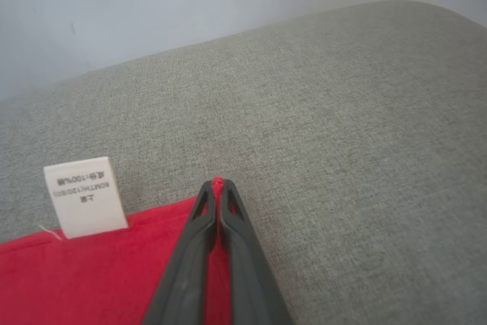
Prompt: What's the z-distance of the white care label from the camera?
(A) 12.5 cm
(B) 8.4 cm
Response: B

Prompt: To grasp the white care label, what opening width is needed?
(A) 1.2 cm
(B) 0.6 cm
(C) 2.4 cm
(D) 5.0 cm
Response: C

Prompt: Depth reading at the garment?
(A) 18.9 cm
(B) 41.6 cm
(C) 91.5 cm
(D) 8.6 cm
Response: D

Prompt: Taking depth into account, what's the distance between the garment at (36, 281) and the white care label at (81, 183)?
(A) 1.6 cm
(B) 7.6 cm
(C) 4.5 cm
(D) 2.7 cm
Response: C

